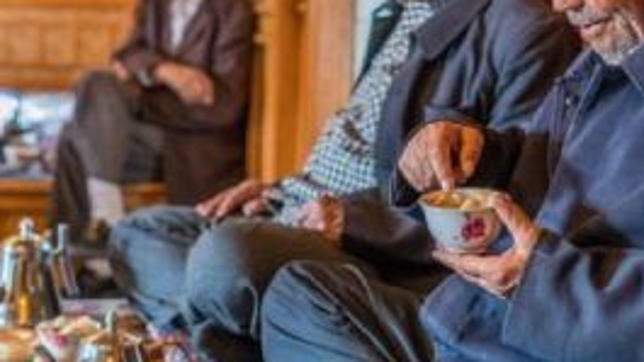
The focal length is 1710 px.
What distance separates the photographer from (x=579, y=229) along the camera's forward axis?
2.31m

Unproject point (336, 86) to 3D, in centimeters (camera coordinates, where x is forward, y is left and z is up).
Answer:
(494, -4, 27)

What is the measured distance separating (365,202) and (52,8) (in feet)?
14.3

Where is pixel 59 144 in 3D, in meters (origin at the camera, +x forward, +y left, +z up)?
(5.59, 0.86, 0.12)

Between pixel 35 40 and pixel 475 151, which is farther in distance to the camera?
pixel 35 40

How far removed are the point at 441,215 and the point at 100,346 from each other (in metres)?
0.85

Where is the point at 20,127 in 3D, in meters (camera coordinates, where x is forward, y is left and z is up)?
(6.36, 1.13, 0.20)

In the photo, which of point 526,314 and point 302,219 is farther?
point 302,219

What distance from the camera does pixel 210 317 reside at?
342cm

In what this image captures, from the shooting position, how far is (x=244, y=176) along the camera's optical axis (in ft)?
18.4

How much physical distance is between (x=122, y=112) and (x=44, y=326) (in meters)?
2.25

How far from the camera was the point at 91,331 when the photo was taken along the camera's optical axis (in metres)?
3.20

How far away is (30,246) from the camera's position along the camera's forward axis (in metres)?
3.62

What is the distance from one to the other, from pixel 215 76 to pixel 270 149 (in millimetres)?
342

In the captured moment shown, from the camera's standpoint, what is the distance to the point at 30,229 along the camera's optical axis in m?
3.69

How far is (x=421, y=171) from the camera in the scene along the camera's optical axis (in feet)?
9.17

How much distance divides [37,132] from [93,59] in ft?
3.13

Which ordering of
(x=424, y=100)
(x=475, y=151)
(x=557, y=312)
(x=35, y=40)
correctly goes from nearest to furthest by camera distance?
(x=557, y=312), (x=475, y=151), (x=424, y=100), (x=35, y=40)

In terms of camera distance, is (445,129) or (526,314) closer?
(526,314)

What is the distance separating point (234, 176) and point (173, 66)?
0.41 m

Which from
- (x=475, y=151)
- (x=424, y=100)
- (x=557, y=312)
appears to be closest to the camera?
(x=557, y=312)

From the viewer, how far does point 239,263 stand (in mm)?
3278

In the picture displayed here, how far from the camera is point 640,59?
7.49 feet
